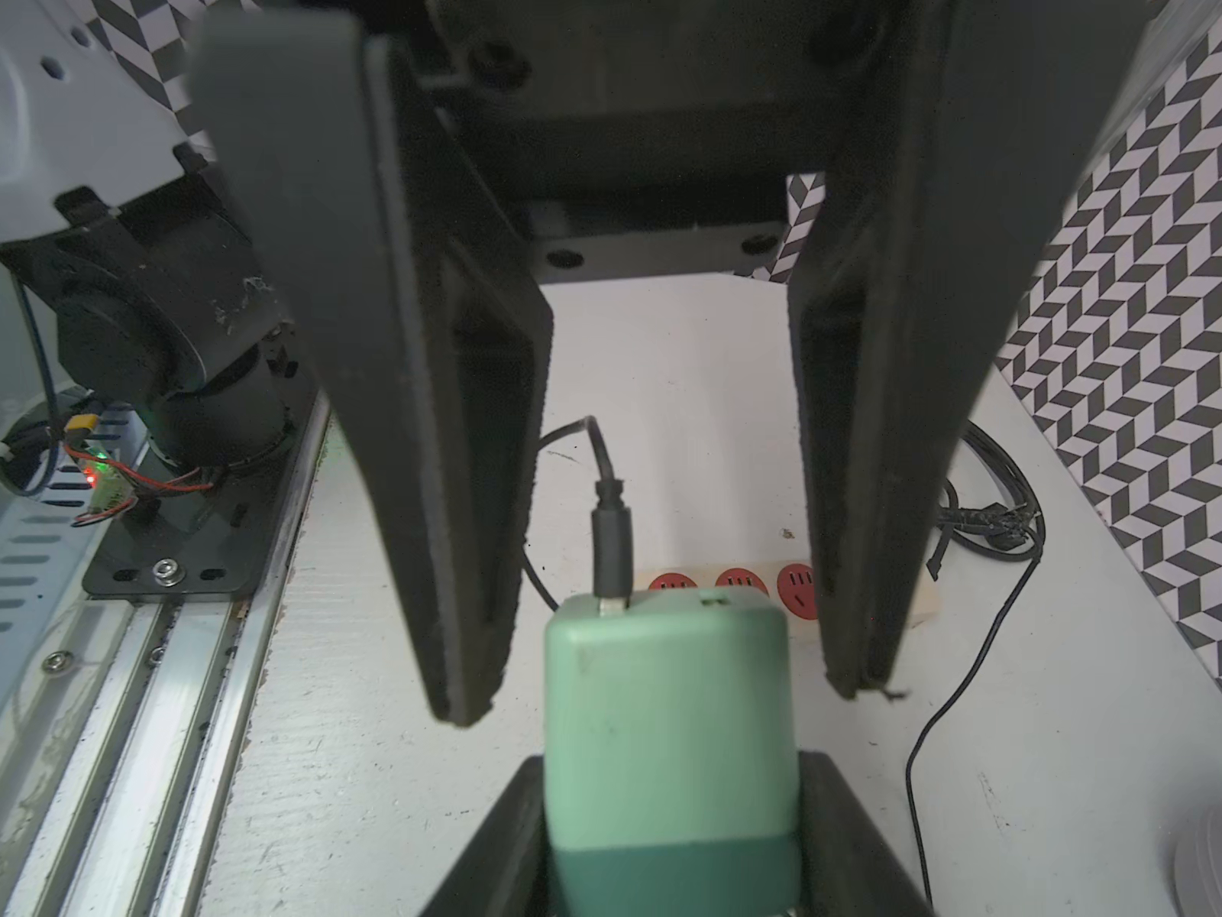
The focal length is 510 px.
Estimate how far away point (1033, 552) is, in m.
0.463
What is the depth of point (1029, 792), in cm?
33.4
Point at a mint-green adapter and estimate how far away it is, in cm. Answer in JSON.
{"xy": [670, 727], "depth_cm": 7.4}
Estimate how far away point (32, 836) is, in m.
0.206
